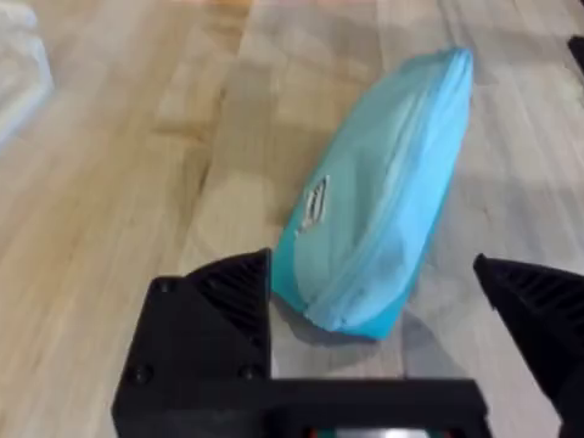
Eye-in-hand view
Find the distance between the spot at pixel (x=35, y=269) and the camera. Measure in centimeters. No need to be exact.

Its depth is about 24 centimeters.

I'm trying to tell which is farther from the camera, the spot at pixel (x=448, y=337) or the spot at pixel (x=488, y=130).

The farther one is the spot at pixel (x=488, y=130).

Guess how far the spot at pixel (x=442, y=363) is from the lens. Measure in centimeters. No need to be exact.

25 centimeters or so.

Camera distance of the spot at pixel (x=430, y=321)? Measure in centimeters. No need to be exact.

That's 27 centimeters.

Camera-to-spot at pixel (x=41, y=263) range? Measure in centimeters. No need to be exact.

That's 24 centimeters.

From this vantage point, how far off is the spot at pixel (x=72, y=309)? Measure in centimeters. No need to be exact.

I'd estimate 23 centimeters.

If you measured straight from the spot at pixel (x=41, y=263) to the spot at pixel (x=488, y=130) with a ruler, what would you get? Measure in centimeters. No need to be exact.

They're about 35 centimeters apart.

